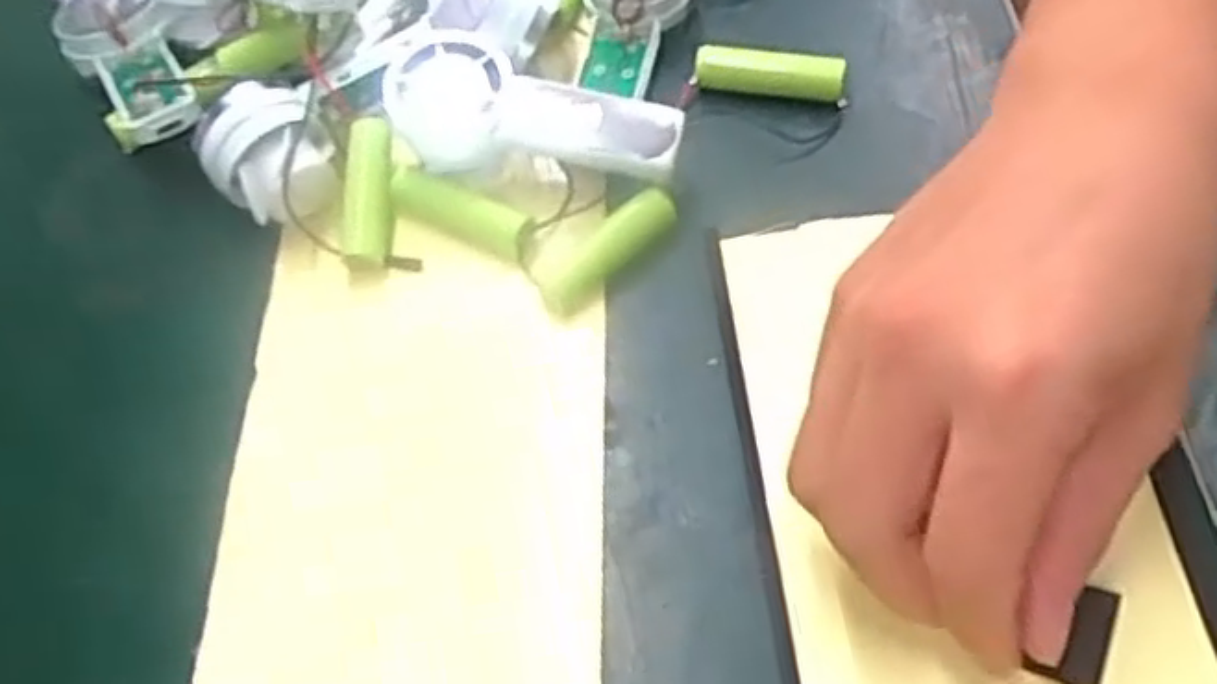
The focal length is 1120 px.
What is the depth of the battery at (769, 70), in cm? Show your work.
Endpoints: (693, 65), (845, 82)
Real size ≈ 5.2 cm
Apparent size = √((845 − 693)² + (82 − 65)²) = 153 px
Depth = focal length × real size ÷ apparent size = 1120 × 5.2 ÷ 153 = 38.1 cm
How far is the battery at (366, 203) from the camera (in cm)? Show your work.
Endpoints: (373, 116), (364, 270)
Real size ≈ 5.1 cm
Apparent size = √((373 − 364)² + (270 − 116)²) = 154 px
Depth = focal length × real size ÷ apparent size = 1120 × 5.1 ÷ 154 = 37.1 cm
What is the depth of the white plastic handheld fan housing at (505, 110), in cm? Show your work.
Endpoints: (382, 99), (683, 112)
Real size ≈ 9.7 cm
Apparent size = √((683 − 382)² + (112 − 99)²) = 301 px
Depth = focal length × real size ÷ apparent size = 1120 × 9.7 ÷ 301 = 36.1 cm
